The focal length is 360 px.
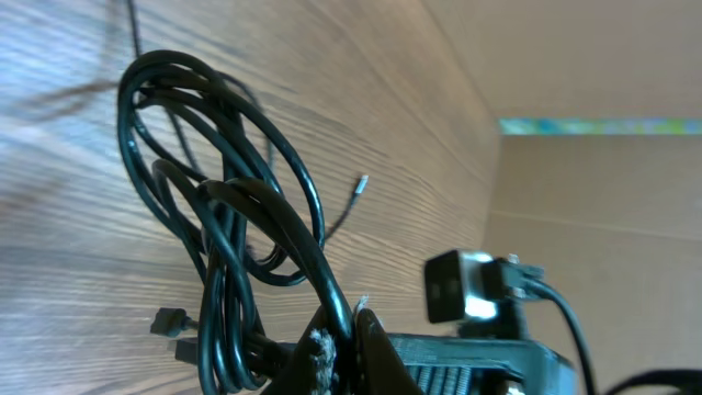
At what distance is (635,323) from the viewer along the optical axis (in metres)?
0.688

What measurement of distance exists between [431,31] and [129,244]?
0.534 metres

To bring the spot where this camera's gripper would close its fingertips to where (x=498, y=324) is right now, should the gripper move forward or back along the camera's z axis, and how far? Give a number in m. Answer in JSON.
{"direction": "forward", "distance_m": 0.103}

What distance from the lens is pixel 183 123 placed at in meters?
0.284

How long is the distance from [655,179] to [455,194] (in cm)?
41.4

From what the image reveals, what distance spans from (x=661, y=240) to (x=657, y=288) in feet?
0.305

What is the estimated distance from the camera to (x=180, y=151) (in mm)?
284

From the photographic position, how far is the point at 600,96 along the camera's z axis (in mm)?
687

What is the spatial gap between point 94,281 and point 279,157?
0.186 metres

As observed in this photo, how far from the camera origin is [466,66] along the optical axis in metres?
0.706

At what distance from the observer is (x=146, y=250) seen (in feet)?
0.892

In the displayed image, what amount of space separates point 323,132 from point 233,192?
318 mm

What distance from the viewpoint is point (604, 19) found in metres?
0.502

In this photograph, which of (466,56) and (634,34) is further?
(466,56)

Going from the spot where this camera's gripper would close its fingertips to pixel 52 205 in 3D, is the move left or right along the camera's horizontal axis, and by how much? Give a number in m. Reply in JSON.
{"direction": "left", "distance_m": 0.189}

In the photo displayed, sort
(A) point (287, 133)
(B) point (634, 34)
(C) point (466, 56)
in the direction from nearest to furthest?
(A) point (287, 133) < (B) point (634, 34) < (C) point (466, 56)

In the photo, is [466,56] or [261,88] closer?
[261,88]

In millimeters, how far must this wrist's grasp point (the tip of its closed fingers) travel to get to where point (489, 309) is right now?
130

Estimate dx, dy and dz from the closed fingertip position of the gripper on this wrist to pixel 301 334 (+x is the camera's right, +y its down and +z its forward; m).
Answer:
(-0.059, 0.126, 0.322)

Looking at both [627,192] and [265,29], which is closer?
[265,29]

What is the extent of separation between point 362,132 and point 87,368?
0.362m

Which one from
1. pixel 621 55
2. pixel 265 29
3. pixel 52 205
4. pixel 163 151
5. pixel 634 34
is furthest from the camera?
pixel 621 55

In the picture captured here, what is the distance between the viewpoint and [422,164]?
60.8 cm

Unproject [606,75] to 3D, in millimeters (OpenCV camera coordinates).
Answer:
(449, -217, 624)

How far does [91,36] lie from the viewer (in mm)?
231

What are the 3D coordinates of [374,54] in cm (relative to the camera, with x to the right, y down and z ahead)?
(3.0, -19.0, 47.0)

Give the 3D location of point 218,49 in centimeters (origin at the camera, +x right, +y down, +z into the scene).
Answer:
(-11.3, -12.5, 30.0)
